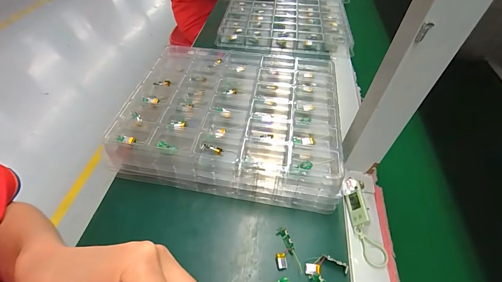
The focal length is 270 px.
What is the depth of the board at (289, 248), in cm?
30.2
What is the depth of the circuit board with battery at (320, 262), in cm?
29.2
